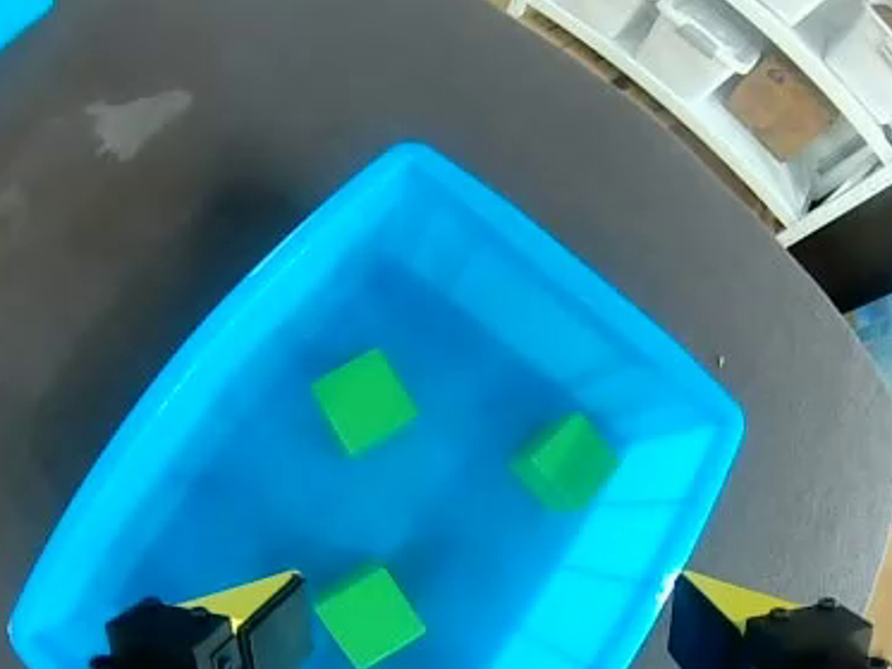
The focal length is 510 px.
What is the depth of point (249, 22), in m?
0.227
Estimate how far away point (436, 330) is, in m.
0.218
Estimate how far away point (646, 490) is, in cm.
19.5
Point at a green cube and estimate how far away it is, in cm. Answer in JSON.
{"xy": [362, 397], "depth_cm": 17.3}
